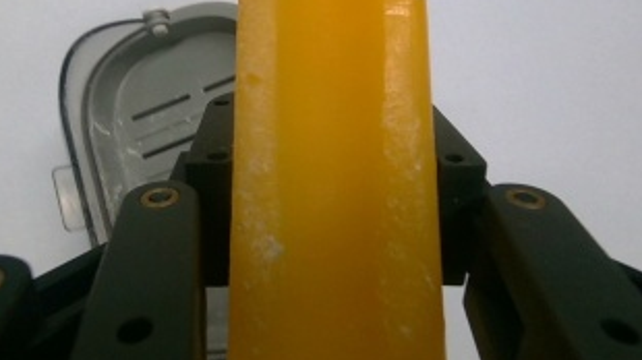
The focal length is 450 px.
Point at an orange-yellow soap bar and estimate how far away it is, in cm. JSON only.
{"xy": [334, 251], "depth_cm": 7.1}
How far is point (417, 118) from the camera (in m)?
0.075
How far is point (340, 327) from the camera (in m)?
0.069
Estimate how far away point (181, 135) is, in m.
0.177
